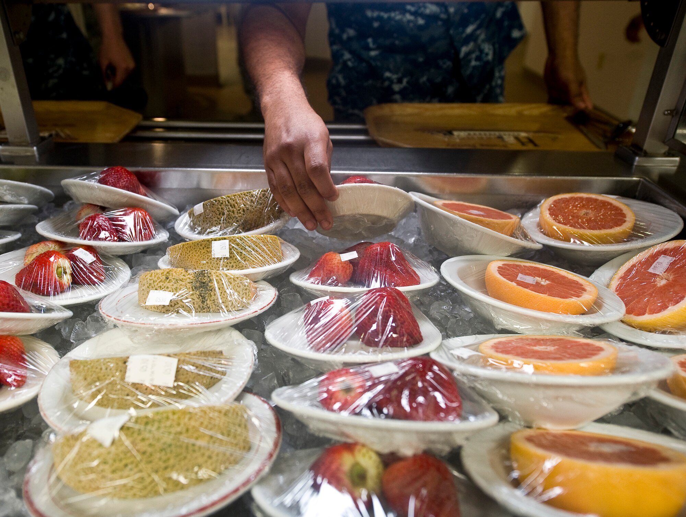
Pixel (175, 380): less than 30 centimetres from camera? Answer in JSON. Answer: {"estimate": false}
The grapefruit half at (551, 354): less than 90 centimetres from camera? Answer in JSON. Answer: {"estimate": true}
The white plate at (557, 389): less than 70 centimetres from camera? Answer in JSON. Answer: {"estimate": true}
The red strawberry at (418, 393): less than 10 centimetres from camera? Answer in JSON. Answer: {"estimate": false}
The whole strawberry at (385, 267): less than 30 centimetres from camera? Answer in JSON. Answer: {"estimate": false}
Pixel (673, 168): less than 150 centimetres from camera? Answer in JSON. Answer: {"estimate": true}
